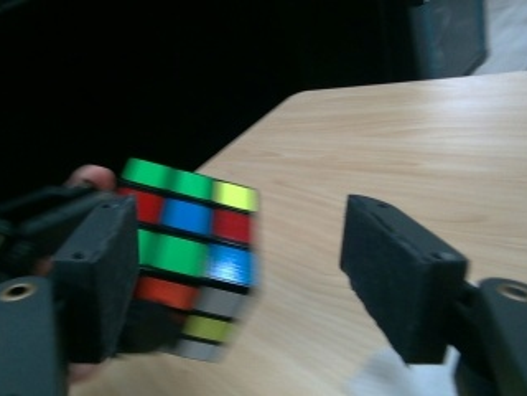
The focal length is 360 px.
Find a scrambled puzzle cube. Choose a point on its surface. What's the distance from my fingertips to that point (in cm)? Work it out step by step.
Where the fingertips would meet: pixel (239, 218), depth: about 11.2 cm
Scrambled puzzle cube: pixel (196, 210), depth: about 14.0 cm
Forward = object depth - fingertip depth = 14.0 - 11.2 = 2.8 cm
Right of the fingertips: about -1.5 cm
Down from the fingertips: about -0.2 cm
Straight-line distance = sqrt(forward^2 + right^2 + down^2) = sqrt(2.8^2 + (-1.5)^2 + (-0.2)^2) = 3.2 cm
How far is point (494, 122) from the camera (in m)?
0.344
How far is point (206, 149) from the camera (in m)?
1.283
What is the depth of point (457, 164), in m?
0.322
